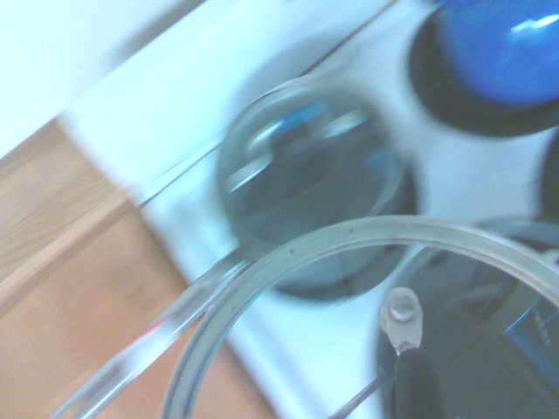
<question>Need to know the nearer one: the spot at pixel (17, 121) or the spot at pixel (536, 205). Answer in JSON.</question>
<answer>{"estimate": "spot at pixel (536, 205)"}</answer>
<question>The spot at pixel (477, 176) closer than 400 millimetres to the lens? Answer in JSON.</question>
<answer>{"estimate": false}</answer>
<question>Where along the depth axis is the spot at pixel (35, 19), counting from the camera (mm)? Answer in JSON.</question>
<answer>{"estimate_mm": 474}</answer>
<question>in the picture how much farther away the spot at pixel (196, 271) is than the spot at pixel (284, 175)
Use mm. Answer in JSON.</question>
<answer>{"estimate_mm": 83}</answer>
<question>distance camera the spot at pixel (525, 105)
Use mm. Answer in JSON.</question>
<answer>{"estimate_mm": 499}</answer>
<question>Find the real distance, not the image one, between the spot at pixel (35, 19) and the spot at pixel (536, 205). Use mm. Answer in JSON.</question>
<answer>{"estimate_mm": 469}</answer>
<question>Please compute the straight-line distance between the spot at pixel (284, 175) and the spot at pixel (477, 176). Use mm. Answer in JSON.</question>
<answer>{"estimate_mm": 187}</answer>
